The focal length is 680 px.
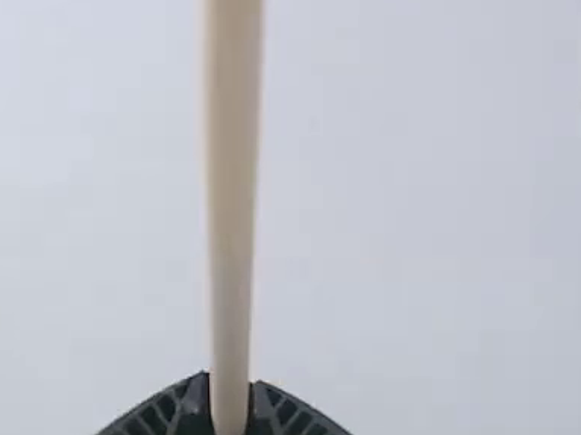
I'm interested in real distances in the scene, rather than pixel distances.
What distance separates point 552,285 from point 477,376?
3.01 inches

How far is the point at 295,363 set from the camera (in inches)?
18.79

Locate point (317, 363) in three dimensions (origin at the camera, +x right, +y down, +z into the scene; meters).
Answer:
(0.019, 0.102, 0.472)

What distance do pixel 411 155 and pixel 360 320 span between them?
11.5 centimetres

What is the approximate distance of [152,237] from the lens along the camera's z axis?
50.1 centimetres

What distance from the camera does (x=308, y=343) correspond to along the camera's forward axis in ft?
1.545

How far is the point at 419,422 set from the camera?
0.457 meters

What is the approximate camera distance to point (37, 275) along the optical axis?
545 millimetres

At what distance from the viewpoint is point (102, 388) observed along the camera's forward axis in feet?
1.786

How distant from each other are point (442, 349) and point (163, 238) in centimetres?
21.2

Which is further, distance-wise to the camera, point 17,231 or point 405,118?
point 17,231

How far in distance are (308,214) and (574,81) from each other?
0.569ft

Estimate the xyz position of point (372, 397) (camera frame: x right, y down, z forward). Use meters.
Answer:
(0.056, 0.124, 0.465)

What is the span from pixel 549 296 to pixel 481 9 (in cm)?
17.1

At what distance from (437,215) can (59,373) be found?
1.106ft

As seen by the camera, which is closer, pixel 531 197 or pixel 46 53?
pixel 531 197

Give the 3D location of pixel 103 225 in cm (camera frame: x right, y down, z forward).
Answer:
(-14.1, 0.6, 51.4)

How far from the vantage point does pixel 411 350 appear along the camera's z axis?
44.8 centimetres

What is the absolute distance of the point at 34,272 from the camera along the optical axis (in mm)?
545

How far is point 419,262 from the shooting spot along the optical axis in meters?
0.433
